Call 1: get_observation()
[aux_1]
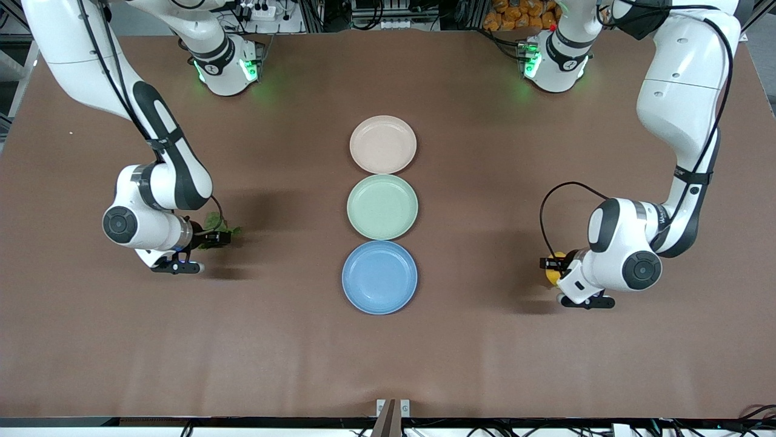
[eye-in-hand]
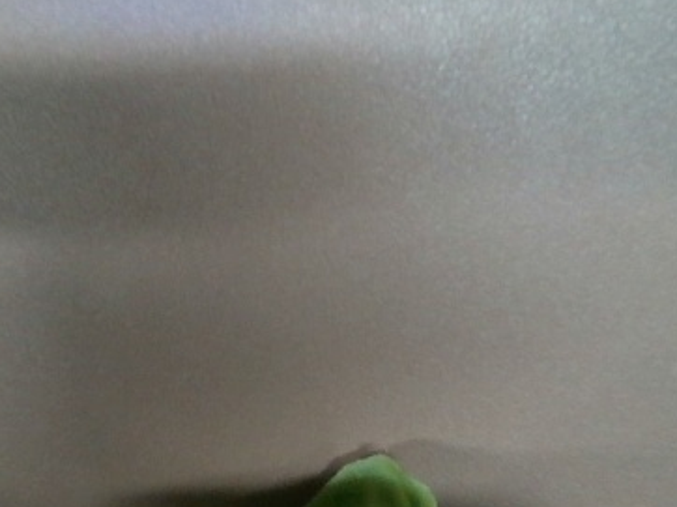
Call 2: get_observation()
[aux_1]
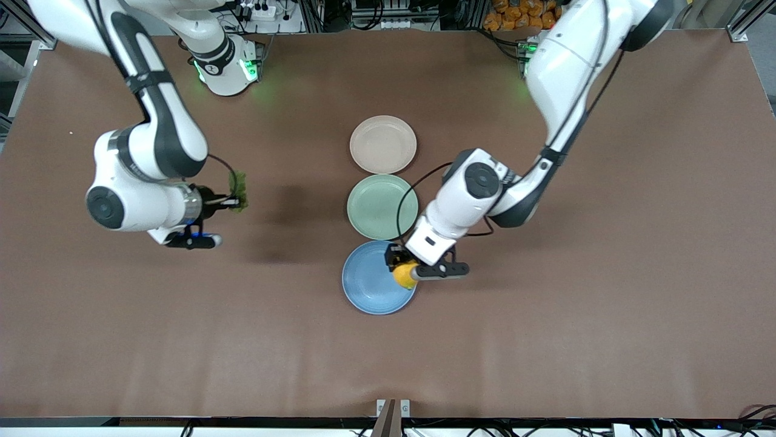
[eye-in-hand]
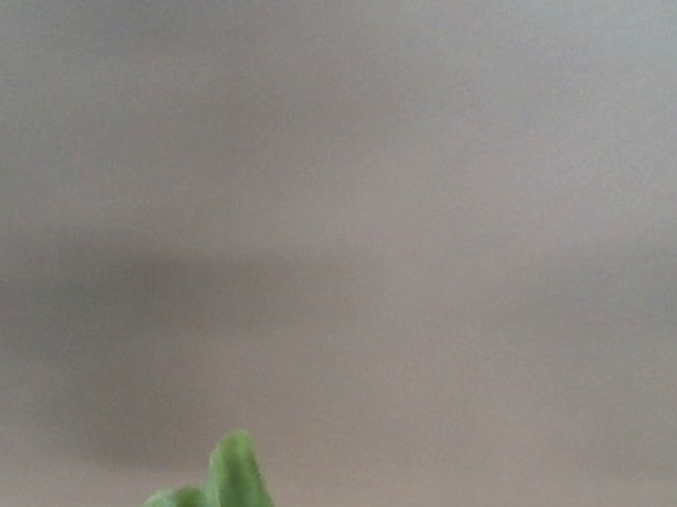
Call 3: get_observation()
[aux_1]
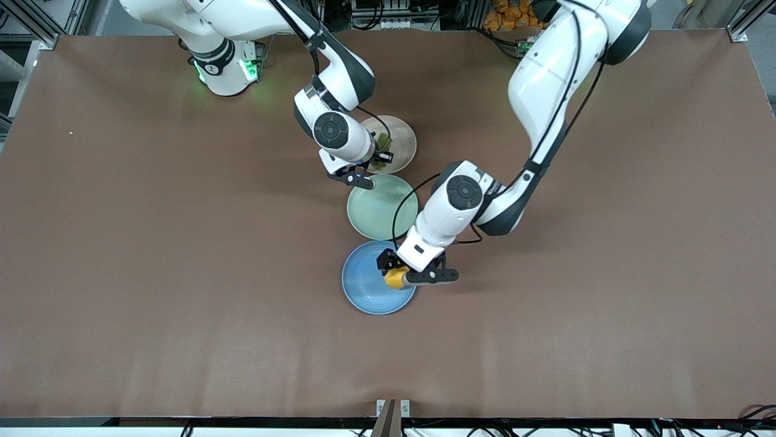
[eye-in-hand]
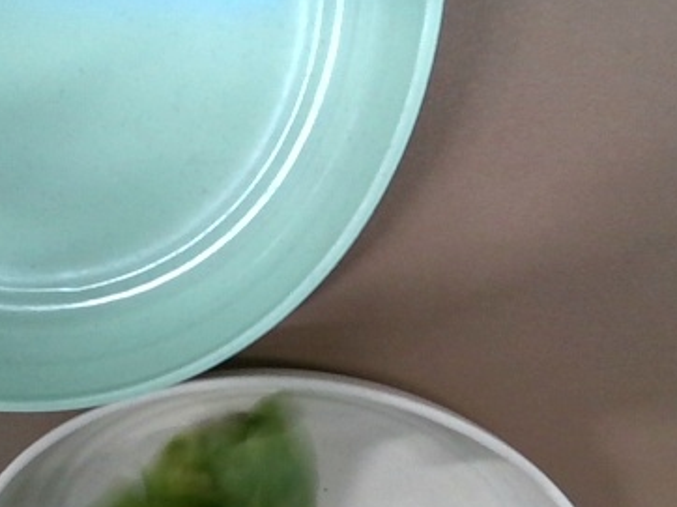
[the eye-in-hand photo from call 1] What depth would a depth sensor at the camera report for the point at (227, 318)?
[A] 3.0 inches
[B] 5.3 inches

B

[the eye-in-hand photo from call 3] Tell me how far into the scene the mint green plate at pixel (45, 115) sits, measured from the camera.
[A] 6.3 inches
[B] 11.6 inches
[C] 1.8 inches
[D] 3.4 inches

A

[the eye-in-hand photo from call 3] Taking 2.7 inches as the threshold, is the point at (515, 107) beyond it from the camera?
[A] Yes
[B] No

A

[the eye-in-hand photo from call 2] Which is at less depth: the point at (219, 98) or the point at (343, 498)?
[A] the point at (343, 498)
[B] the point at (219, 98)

B

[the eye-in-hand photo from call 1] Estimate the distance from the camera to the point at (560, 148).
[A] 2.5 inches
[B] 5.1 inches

B

